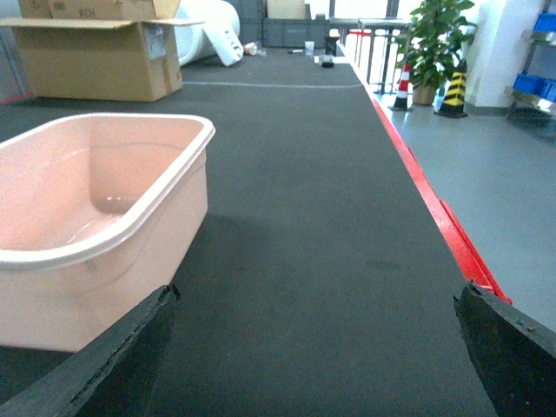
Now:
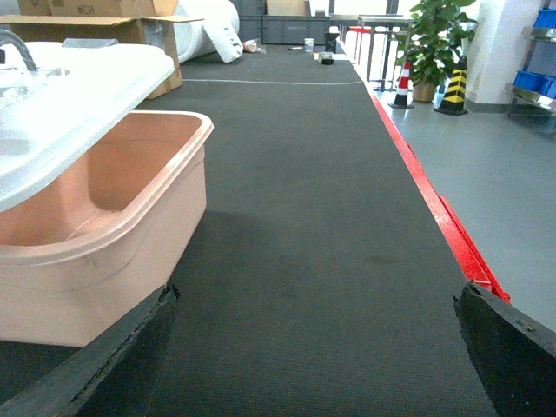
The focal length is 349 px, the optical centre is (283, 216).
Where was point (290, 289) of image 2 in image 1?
[291, 294]
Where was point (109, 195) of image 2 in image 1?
[109, 198]
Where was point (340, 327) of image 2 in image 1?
[342, 333]
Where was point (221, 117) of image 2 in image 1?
[222, 121]
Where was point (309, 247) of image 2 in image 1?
[310, 251]
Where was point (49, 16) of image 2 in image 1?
[50, 18]
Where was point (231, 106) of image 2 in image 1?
[232, 109]
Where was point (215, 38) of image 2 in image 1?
[216, 41]
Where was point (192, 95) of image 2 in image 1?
[193, 99]
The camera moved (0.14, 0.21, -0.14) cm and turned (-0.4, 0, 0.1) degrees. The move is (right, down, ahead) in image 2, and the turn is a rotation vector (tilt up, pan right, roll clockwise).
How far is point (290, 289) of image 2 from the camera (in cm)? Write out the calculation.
Same point in image 1: (291, 294)
Lens distortion: small
Without the rotation = (291, 294) rotated by (0.4, 0, -0.1) degrees = (291, 291)
Shift in y = 291 − 289 = 2 px, too small to triangulate
Depth ≈ 41.0 cm
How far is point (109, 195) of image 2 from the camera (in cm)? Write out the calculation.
Same point in image 1: (109, 198)
Lens distortion: small
Without the rotation = (109, 198) rotated by (0.4, 0, -0.1) degrees = (109, 196)
Shift in y = 196 − 195 = 1 px, too small to triangulate
Depth ≈ 54.7 cm
